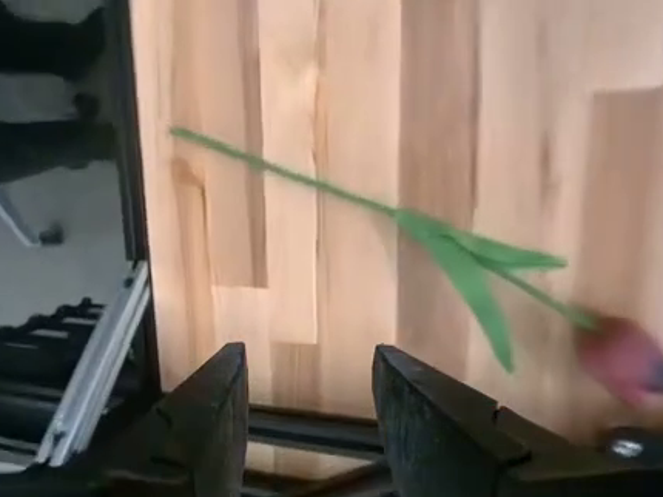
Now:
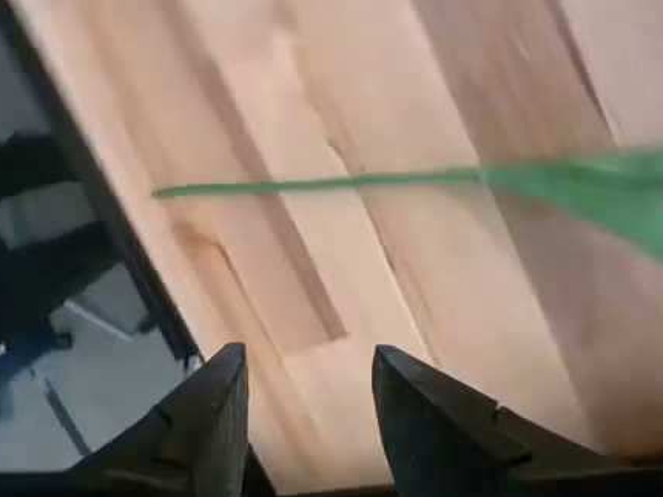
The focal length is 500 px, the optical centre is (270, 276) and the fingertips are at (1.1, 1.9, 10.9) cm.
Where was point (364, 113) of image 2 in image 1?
[342, 144]
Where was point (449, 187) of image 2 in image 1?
[373, 214]
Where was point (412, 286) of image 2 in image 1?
[324, 270]
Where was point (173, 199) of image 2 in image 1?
[184, 140]
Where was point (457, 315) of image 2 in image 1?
[345, 299]
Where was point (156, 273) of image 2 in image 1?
[142, 189]
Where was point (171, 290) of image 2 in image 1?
[148, 206]
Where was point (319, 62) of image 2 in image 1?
[329, 99]
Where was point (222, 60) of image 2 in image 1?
[263, 57]
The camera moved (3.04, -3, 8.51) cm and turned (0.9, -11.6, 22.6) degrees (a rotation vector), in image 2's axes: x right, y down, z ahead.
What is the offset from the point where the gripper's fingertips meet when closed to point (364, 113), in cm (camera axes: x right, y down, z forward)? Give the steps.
Match in image 1: (342, 144)
Lens distortion: small
With the camera's turn undone = (342, 144) rotated by (-0.9, 11.6, -22.6) degrees = (388, 109)
Parallax in x = 388 - 364 = 24 px
Pixels from centre = 388 - 270 = 118 px
Depth = (focal length * move right - pixels from centre * move ahead) / parallax = (500 * 3.04 - 118 * 8.51) / 24 = (1520 - 1004.18) / 24 = 515.82 / 24 = 21.5 cm
Right of the camera = (x - centre x) * depth / focal length = (364 - 270) * 21.5 / 500 = 4.0 cm
Down from the camera = (y - centre y) * depth / focal length = (113 - 276) * 21.5 / 500 = -7.0 cm
From the fingertips = (right, down, depth) - fingertips = (4.0, -7.0, 21.5) - (1.1, 1.9, 10.9) = (2.9, -8.9, 10.6) cm
Would closing now pinch that exact spot? no
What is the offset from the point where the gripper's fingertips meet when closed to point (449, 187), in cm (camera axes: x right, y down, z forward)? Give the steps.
Match in image 1: (373, 214)
Lens distortion: small
With the camera's turn undone = (373, 214) rotated by (-0.9, 11.6, -22.6) degrees = (448, 161)
Parallax in y = 161 - 187 = -26 px
Pixels from centre = 161 - 276 = -115 px
Depth = (focal length * move down - pixels from centre * move ahead) / parallax = (500 * (-3) - (-115) * 8.51) / (-26) = (-1500 - (-978.65)) / (-26) = -521.35 / (-26) = 20.1 cm
Right of the camera = (x - centre x) * depth / focal length = (449 - 270) * 20.1 / 500 = 7.2 cm
Down from the camera = (y - centre y) * depth / focal length = (187 - 276) * 20.1 / 500 = -3.6 cm
From the fingertips = (right, down, depth) - fingertips = (7.2, -3.6, 20.1) - (1.1, 1.9, 10.9) = (6.1, -5.5, 9.2) cm
Would closing now pinch that exact spot? no
